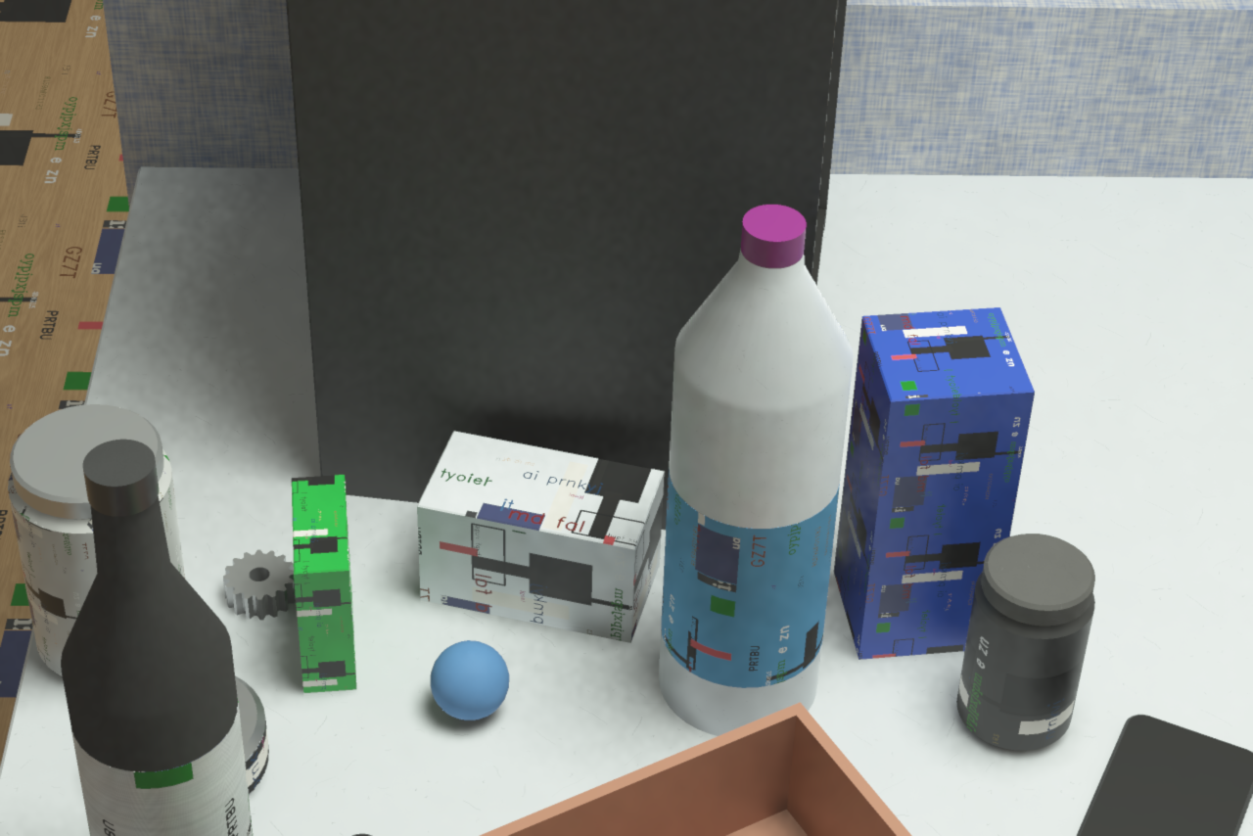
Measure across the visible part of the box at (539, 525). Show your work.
Physical size ~ 9.7 cm
Opposite edges: (522, 620), (554, 450)
Apparent size = sqrt((554 - 522)**2 + (620 - 450)**2) = 173 px
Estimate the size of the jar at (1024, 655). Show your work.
Physical size ~ 11.9 cm
Opposite edges: (1009, 748), (1045, 534)
Apparent size = sqrt((1045 - 1009)**2 + (748 - 534)**2) = 217 px
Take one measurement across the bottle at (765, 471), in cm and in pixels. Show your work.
Physical size ~ 8.7 cm
Opposite edges: (668, 466), (840, 475)
Apparent size = sqrt((840 - 668)**2 + (475 - 466)**2) = 172 px
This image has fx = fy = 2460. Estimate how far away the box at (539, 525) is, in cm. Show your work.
Depth = focal length * physical size / apparent size = 2460 * 9.7 / 173 = 137.9 cm
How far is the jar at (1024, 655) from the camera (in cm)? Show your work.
Depth = focal length * physical size / apparent size = 2460 * 11.9 / 217 = 134.9 cm
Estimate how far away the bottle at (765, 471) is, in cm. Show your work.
Depth = focal length * physical size / apparent size = 2460 * 8.7 / 172 = 124.4 cm
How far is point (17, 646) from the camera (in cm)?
248.0
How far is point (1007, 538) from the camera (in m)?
1.291
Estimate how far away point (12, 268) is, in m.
2.959
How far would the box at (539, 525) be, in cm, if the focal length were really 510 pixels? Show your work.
Depth = focal length * physical size / apparent size = 510 * 9.7 / 173 = 28.6 cm
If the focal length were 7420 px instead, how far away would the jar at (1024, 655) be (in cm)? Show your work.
Depth = focal length * physical size / apparent size = 7420 * 11.9 / 217 = 406.9 cm
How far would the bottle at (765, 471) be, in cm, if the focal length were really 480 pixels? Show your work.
Depth = focal length * physical size / apparent size = 480 * 8.7 / 172 = 24.3 cm
